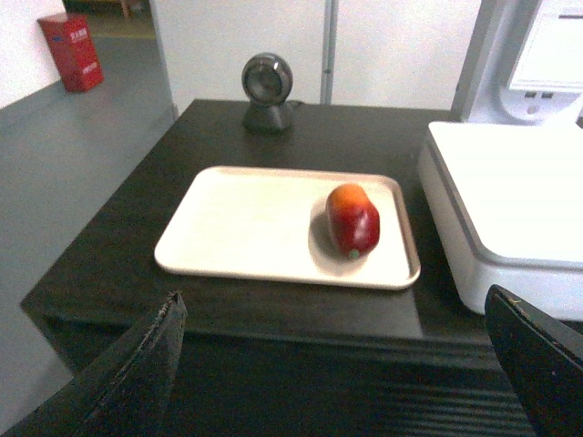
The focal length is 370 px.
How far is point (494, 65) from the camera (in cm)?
54.3
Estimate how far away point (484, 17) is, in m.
0.546
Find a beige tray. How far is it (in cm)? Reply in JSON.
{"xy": [245, 223], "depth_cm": 47.6}
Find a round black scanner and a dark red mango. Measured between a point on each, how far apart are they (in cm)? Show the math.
Round black scanner: pixel (267, 90), depth ~ 66.3 cm
Dark red mango: pixel (352, 219), depth ~ 40.2 cm
Gap in the image plane ~ 26.6 cm
Depth gap = 66.3 - 40.2 = 26.1 cm
Total distance = sqrt(gap in the image plane**2 + depth gap**2) = sqrt(26.6**2 + 26.1**2) = 37.3 cm
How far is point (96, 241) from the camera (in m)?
0.447
